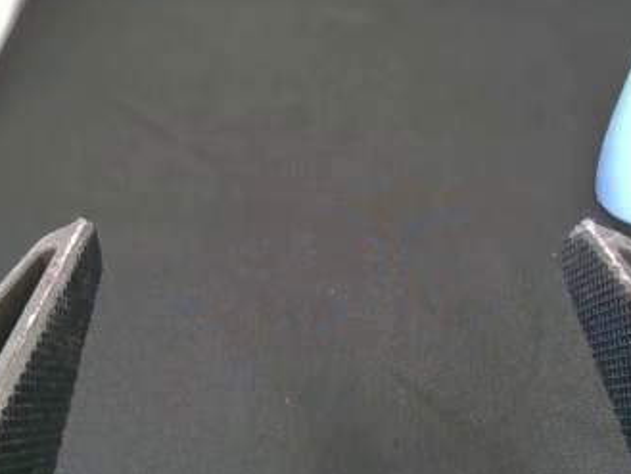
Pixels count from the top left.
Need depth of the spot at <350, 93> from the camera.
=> Approx. 49.3 cm.
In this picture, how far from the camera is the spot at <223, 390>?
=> Approx. 31.8 cm.
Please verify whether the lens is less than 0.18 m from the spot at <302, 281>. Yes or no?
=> No.
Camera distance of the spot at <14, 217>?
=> Approx. 39.4 cm.
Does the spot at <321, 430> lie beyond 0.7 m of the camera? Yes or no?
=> No.
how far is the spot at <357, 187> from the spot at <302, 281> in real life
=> Approx. 8.8 cm.
